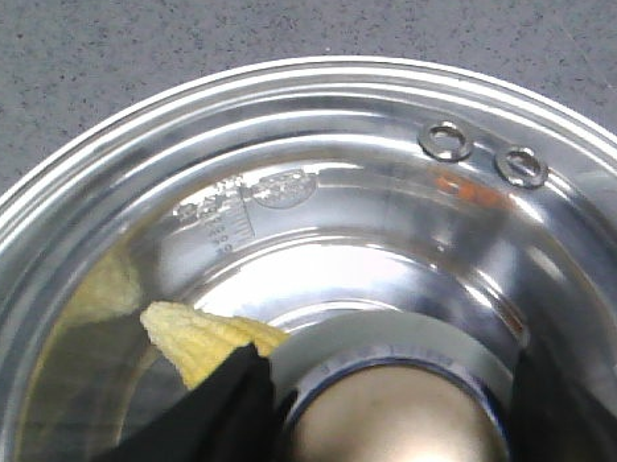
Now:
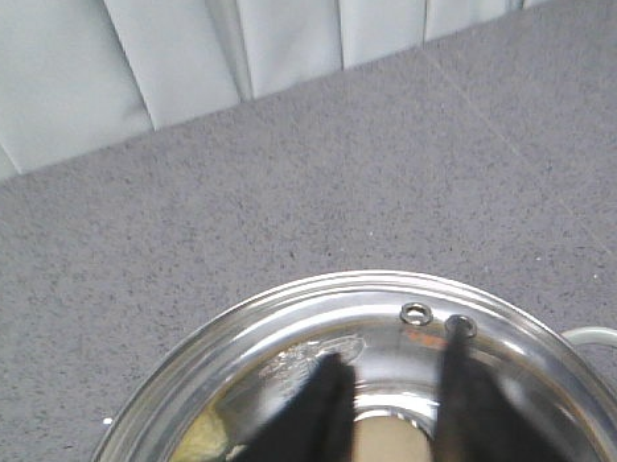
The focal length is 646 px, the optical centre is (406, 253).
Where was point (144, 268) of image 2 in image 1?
[36, 79]
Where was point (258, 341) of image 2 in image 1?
[171, 174]
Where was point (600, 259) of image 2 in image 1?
[599, 95]
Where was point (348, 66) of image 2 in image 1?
out of view
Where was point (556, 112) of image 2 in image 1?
out of view
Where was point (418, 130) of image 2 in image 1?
out of view
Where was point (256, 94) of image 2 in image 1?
out of view
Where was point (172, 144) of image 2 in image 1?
out of view
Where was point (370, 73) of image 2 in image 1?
out of view
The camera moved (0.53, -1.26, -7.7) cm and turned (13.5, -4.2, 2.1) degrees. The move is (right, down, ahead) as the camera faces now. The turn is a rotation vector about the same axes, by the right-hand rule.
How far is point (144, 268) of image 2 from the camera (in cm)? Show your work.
In image 1: (36, 79)
Lens distortion: small
Corrected for the turn = (36, 79) rotated by (-13.5, 4.2, -2.1) degrees = (104, 250)
Shift in x = 104 - 144 = -40 px
Pixels from centre = 104 - 406 = -302 px
Depth = (focal length * move right - pixels from centre * move ahead) / shift = (646 * 0.53 - (-302) * (-7.7)) / (-40) = (342.38 - 2325.4) / (-40) = -1983.02 / (-40) = 49.6 cm
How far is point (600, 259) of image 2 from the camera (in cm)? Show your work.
In image 1: (599, 95)
Lens distortion: small
Corrected for the turn = (599, 95) rotated by (-13.5, 4.2, -2.1) degrees = (642, 241)
Shift in x = 642 - 600 = 42 px
Pixels from centre = 642 - 406 = 236 px
Depth = (focal length * move right - pixels from centre * move ahead) / shift = (646 * 0.53 - 236 * (-7.7)) / 42 = (342.38 - (-1817.2)) / 42 = 2159.58 / 42 = 51.4 cm
